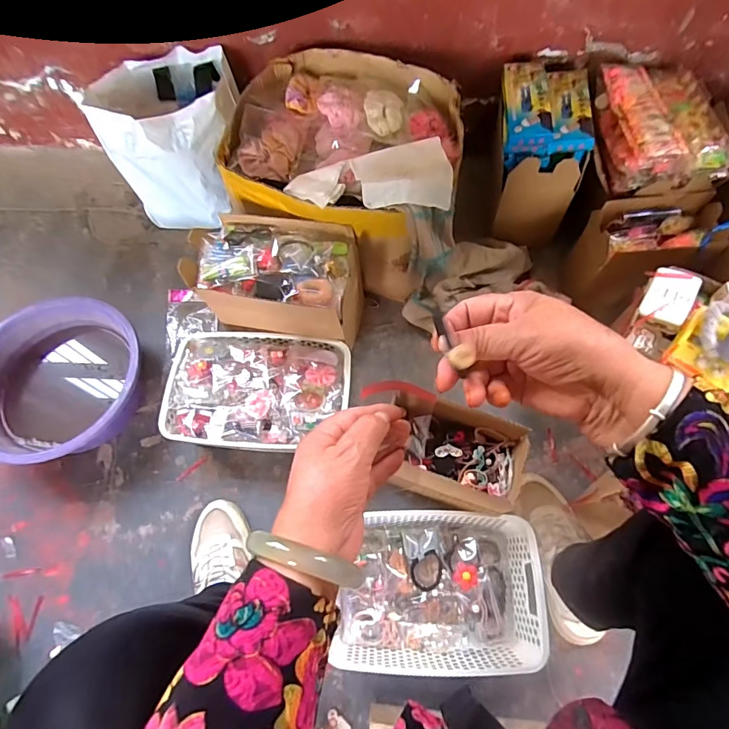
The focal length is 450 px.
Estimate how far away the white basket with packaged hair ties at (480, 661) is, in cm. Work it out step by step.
Opposite edges: (331, 647), (550, 647)
True span ~ 32.0 cm
Span in the image = 550 - 331 = 219 px
Depth = focal length * true span / span in the image = 450 * 32.0 / 219 = 65.8 cm
